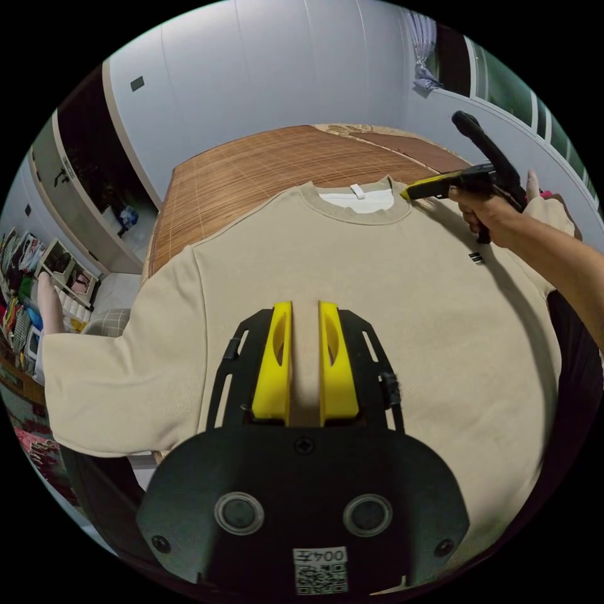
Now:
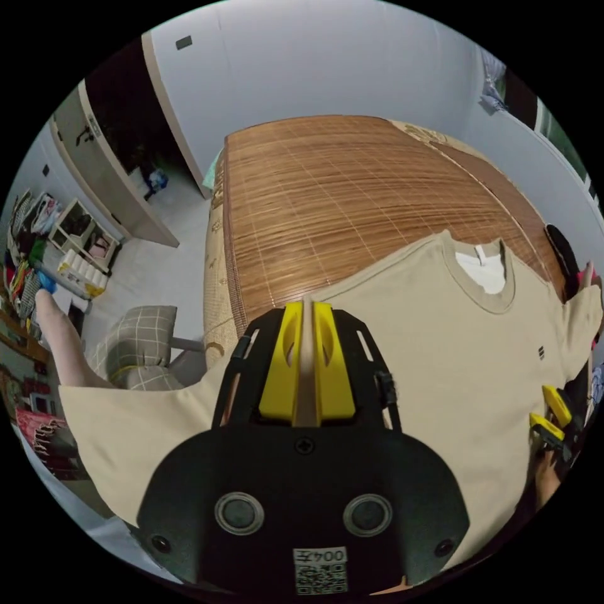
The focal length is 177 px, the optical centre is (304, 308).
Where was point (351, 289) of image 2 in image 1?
[215, 238]
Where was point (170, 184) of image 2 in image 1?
[140, 220]
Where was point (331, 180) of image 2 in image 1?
[233, 182]
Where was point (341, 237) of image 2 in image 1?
[222, 214]
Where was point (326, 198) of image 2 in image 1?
[224, 194]
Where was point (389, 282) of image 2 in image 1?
[243, 226]
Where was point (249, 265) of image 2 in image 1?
[164, 246]
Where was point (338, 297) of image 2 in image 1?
[204, 245]
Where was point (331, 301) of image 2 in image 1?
[199, 248]
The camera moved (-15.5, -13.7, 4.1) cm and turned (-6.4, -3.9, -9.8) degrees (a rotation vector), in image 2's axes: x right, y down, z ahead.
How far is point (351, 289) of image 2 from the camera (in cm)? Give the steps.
In image 1: (215, 238)
Lens distortion: too large to triangulate
Depth ≈ 19.9 cm
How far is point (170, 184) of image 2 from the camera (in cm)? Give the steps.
In image 1: (140, 220)
Lens distortion: too large to triangulate
Depth ≈ 167.6 cm
